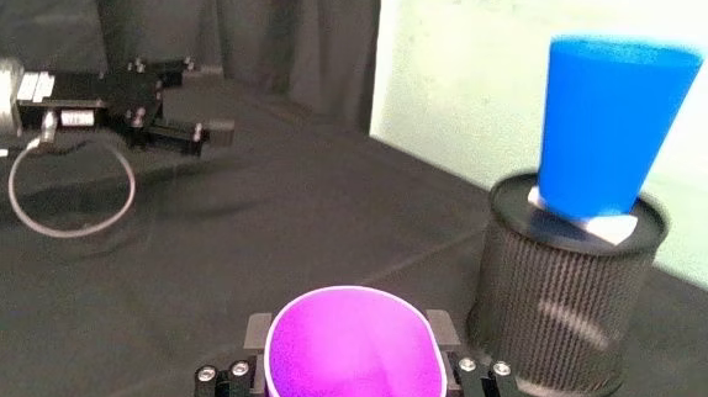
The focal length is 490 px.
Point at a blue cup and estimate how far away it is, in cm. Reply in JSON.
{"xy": [612, 142], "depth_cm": 21.7}
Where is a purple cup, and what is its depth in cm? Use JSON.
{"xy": [347, 376], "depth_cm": 16.7}
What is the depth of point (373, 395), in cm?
16.5
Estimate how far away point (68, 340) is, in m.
0.29
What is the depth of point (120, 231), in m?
0.41
